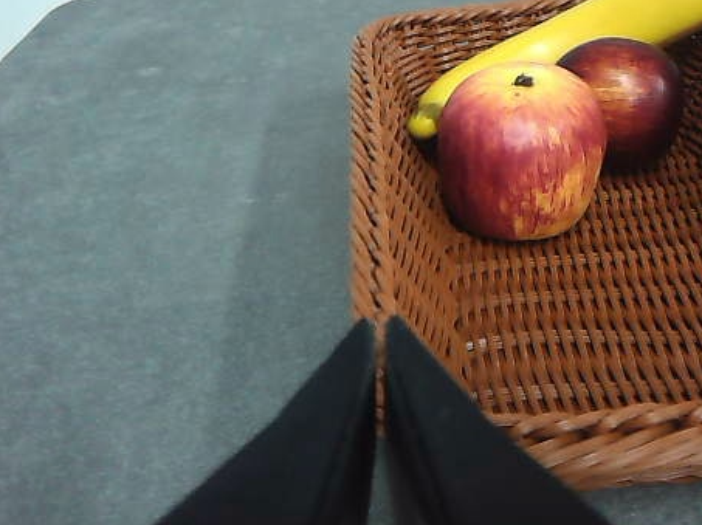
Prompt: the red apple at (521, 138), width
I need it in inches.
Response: 2.6 in

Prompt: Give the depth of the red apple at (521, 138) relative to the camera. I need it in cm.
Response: 26.9 cm

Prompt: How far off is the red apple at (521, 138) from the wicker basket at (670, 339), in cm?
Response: 9.1 cm

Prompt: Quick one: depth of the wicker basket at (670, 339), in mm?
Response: 257 mm

